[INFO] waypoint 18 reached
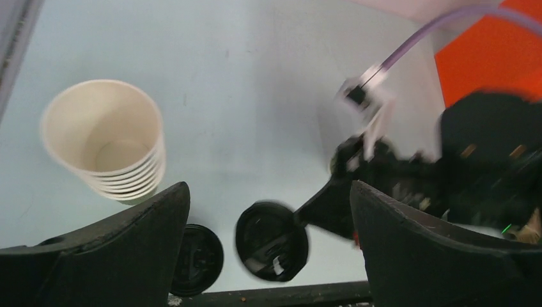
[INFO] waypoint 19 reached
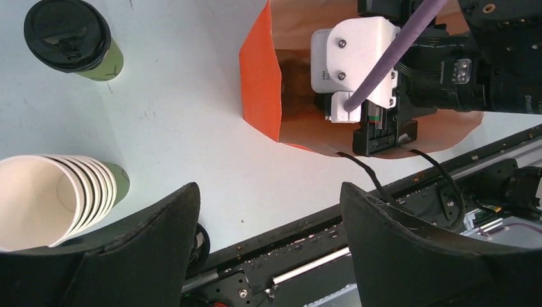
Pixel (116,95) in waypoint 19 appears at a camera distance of 437 millimetres.
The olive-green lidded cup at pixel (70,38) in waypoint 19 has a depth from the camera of 323 millimetres.
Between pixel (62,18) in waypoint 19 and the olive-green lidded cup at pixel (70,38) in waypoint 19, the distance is 24 millimetres.
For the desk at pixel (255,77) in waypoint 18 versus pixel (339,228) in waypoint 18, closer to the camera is pixel (339,228) in waypoint 18.
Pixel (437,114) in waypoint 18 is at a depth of 709 millimetres.
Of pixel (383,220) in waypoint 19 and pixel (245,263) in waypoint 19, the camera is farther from pixel (245,263) in waypoint 19.
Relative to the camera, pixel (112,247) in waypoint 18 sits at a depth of 77 millimetres.
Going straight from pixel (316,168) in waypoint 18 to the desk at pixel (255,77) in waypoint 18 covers 222 millimetres.
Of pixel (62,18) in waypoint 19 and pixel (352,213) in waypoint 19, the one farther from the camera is pixel (62,18) in waypoint 19.
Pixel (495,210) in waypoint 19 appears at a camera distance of 556 millimetres.
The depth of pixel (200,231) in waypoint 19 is 448 millimetres.
